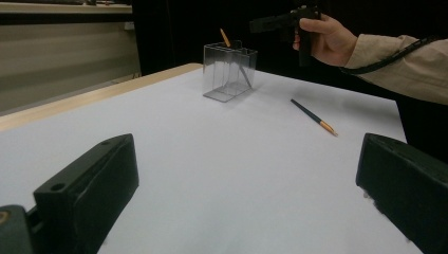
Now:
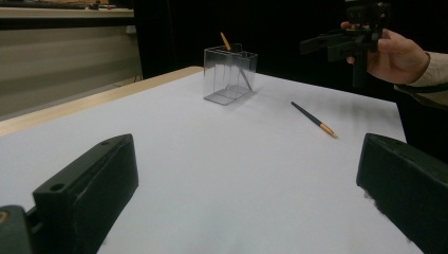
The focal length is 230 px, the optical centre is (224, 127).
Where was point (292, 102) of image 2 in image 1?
[291, 99]
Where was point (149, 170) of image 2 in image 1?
[148, 168]
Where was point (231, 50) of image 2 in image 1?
[231, 47]
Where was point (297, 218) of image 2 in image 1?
[297, 216]
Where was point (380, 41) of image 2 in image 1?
moved
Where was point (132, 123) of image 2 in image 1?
[131, 121]
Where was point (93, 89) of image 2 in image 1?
[91, 86]
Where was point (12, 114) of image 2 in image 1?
[9, 111]
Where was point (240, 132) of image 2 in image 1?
[240, 130]
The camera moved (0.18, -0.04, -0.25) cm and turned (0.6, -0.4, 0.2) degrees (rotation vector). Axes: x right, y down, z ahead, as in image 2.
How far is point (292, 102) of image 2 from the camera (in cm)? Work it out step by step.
Same point in image 1: (291, 99)
Lens distortion: small
Corrected for the turn = (291, 99) rotated by (-0.6, 0.4, -0.2) degrees = (293, 101)
Shift in x = 293 - 292 = 1 px, too small to triangulate
Estimated depth ≈ 49.6 cm
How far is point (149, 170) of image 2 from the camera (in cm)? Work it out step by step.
Same point in image 1: (148, 168)
Lens distortion: small
Corrected for the turn = (148, 168) rotated by (-0.6, 0.4, -0.2) degrees = (150, 171)
Shift in x = 150 - 149 = 1 px, too small to triangulate
Estimated depth ≈ 27.4 cm
